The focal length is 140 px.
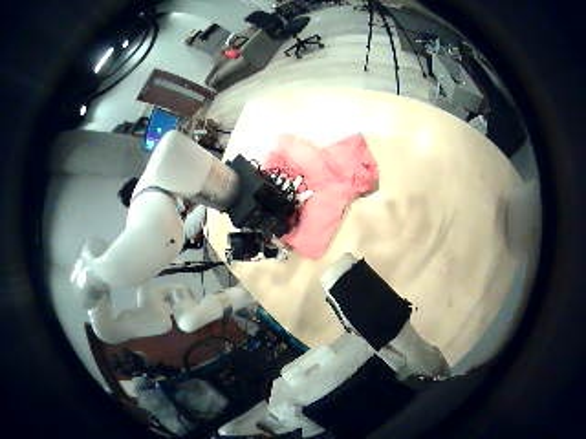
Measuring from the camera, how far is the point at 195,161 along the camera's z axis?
156 mm

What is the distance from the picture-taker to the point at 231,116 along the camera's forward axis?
2.073m

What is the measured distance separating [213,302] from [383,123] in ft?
2.377

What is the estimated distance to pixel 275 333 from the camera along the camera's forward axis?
45.4 centimetres

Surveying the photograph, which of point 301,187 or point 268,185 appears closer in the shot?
point 268,185

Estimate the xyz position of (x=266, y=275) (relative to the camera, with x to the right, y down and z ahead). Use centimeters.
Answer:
(-7.3, 19.6, 43.1)

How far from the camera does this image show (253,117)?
516mm

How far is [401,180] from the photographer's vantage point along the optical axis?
23.3 cm

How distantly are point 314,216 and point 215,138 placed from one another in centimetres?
292.5

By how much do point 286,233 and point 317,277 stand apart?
14.3 centimetres

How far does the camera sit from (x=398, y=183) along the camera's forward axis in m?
0.238

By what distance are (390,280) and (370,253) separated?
3.06 inches

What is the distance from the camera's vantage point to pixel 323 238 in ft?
0.984

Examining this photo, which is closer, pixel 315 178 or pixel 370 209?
pixel 370 209

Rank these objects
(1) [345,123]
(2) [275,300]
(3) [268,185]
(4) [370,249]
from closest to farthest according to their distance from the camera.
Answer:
(3) [268,185], (4) [370,249], (1) [345,123], (2) [275,300]

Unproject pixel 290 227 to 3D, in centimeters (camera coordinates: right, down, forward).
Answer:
(0.4, 2.8, 32.2)

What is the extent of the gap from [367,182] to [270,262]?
352mm

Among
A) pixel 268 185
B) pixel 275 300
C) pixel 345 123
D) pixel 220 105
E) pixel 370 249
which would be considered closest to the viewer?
pixel 268 185

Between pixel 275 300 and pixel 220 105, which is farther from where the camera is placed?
pixel 220 105

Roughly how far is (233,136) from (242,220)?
58.6cm

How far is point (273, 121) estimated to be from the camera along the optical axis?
0.445 metres

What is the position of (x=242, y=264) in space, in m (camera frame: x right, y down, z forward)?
(-0.177, 0.187, 0.502)

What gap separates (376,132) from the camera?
0.260 metres
